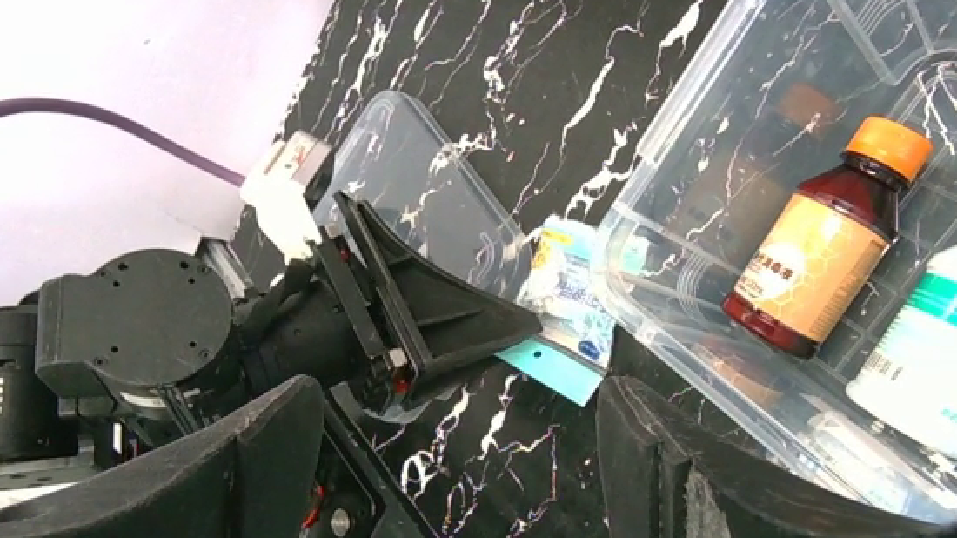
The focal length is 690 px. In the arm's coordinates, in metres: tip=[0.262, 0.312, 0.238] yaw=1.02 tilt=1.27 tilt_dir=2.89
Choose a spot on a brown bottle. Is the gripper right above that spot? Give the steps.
Brown bottle: pixel (832, 234)
Going straight down, the gripper lands at: (804, 442)
Gap right in the image ≈ 0.036 m
Gap up in the image ≈ 0.076 m
Image right, in the arm's axes = (cos(yaw), sin(yaw)) = (cos(1.02), sin(1.02)) = (0.523, 0.852)
Image up, in the arm's axes = (-sin(yaw), cos(yaw)) = (-0.852, 0.523)
Move = gap right · image right + gap up · image up = 0.036 · (0.523, 0.852) + 0.076 · (-0.852, 0.523) = (-0.046, 0.070) m
New position = tip + move = (0.262, 0.312) + (-0.046, 0.070) = (0.216, 0.382) m
Distance to move = √((-0.046)² + 0.070²) = 0.084 m
Lined up (within 0.02 m)? 0.084 ≥ 0.02, so no
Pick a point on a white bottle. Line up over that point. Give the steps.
White bottle: pixel (956, 375)
Going straight down, the gripper lands at: (804, 442)
Gap right in the image ≈ 0.069 m
Gap up in the image ≈ 0.016 m
Image right, in the arm's axes = (cos(yaw), sin(yaw)) = (cos(1.02), sin(1.02)) = (0.523, 0.852)
Image up, in the arm's axes = (-sin(yaw), cos(yaw)) = (-0.852, 0.523)
Move = gap right · image right + gap up · image up = 0.069 · (0.523, 0.852) + 0.016 · (-0.852, 0.523) = (0.022, 0.067) m
New position = tip + move = (0.262, 0.312) + (0.022, 0.067) = (0.284, 0.379) m
Distance to move = √(0.022² + 0.067²) = 0.071 m
Lined up already (within 0.02 m)? 0.071 ≥ 0.02, so no
